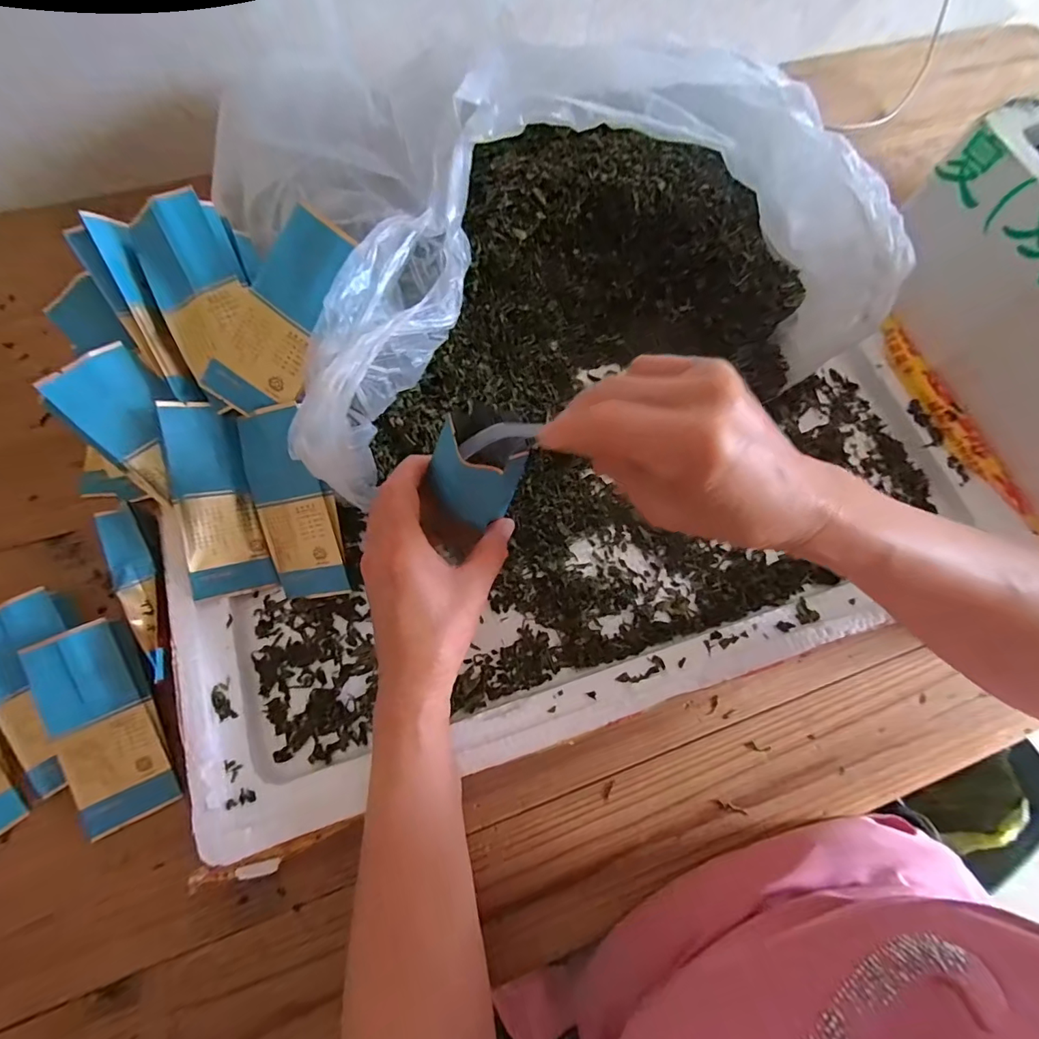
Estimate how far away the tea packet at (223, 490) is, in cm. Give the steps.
Edge pixels: (195, 403), (237, 593)
Real size: about 13.0 cm
Size in the image = sqrt((237 - 195)^2 + (593 - 403)^2) = 195 px
Focal length: about 460 px
Distance from the camera = focal length * real size / size in the image = 460 * 13.0 / 195 = 30.7 cm
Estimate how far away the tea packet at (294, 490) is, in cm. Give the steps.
Edge pixels: (264, 411), (323, 597)
Real size: about 13.3 cm
Size in the image = sqrt((323 - 264)^2 + (597 - 411)^2) = 195 px
Distance from the camera = focal length * real size / size in the image = 460 * 13.3 / 195 = 31.4 cm
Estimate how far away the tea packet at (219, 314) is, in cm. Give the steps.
Edge pixels: (142, 210), (294, 403)
Real size: about 15.7 cm
Size in the image = sqrt((294 - 142)^2 + (403 - 210)^2) = 246 px
Distance from the camera = focal length * real size / size in the image = 460 * 15.7 / 246 = 29.4 cm
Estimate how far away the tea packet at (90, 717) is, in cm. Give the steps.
Edge pixels: (68, 629), (143, 818)
Real size: about 13.2 cm
Size in the image = sqrt((143 - 68)^2 + (818 - 629)^2) = 203 px
Distance from the camera = focal length * real size / size in the image = 460 * 13.2 / 203 = 29.9 cm
